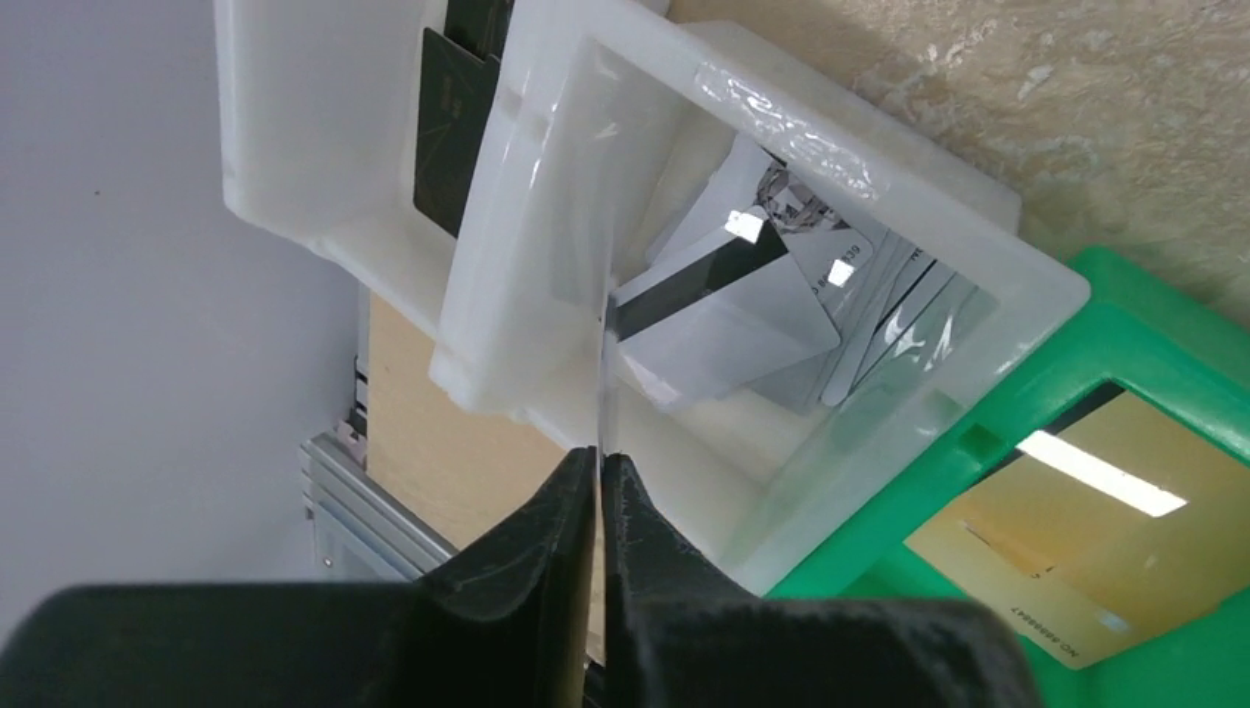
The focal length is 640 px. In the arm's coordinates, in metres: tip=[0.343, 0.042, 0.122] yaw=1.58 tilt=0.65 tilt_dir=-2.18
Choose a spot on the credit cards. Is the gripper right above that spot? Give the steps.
Credit cards: pixel (739, 344)
Going straight down, the gripper lands at: (753, 321)
Gap right in the image ≈ -0.005 m
Gap up in the image ≈ -0.011 m
Image right, in the arm's axes = (cos(yaw), sin(yaw)) = (cos(1.58), sin(1.58)) = (-0.009, 1.000)
Image up, in the arm's axes = (-sin(yaw), cos(yaw)) = (-1.000, -0.009)
Move = gap right × image right + gap up × image up = -0.005 × (-0.009, 1.000) + (-0.011) × (-1.000, -0.009) = (0.011, -0.005) m
Target = tip + move = (0.343, 0.042) + (0.011, -0.005) = (0.354, 0.037) m
Length of the move = √(0.011² + (-0.005)²) = 0.012 m
Lined up (within 0.02 m)? 0.012 < 0.02, so yes
